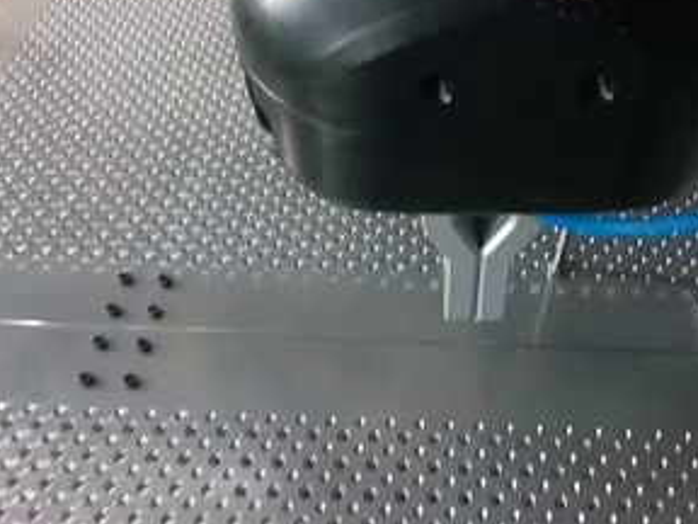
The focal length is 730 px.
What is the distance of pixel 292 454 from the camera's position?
47.9 centimetres

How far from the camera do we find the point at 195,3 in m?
0.862

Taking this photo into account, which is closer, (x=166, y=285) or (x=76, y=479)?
(x=76, y=479)

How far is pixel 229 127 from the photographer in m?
0.711

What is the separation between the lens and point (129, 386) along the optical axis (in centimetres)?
51.7

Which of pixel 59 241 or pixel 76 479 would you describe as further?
pixel 59 241

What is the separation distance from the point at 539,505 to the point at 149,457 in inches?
9.85

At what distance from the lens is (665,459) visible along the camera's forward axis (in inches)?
18.40

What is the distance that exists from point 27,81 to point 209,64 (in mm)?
175

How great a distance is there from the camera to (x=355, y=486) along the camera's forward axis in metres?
0.463

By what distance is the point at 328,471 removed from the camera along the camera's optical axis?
1.545 ft

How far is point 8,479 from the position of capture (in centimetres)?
47.7

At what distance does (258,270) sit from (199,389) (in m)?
0.113

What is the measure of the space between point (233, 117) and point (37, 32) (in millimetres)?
264

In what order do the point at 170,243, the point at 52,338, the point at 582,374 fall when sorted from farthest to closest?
the point at 170,243 > the point at 52,338 > the point at 582,374

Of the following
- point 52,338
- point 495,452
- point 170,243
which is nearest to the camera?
point 495,452

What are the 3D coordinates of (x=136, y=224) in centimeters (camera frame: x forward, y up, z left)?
(62.7, 3.1, 17.3)

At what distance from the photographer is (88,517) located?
457mm

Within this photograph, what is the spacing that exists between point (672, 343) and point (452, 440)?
7.37 inches

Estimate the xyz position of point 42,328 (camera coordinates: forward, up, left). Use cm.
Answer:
(55.6, -4.8, 22.0)

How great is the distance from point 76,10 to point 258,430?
57.8cm

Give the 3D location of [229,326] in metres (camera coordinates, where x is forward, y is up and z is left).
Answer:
(0.552, -0.047, 0.088)
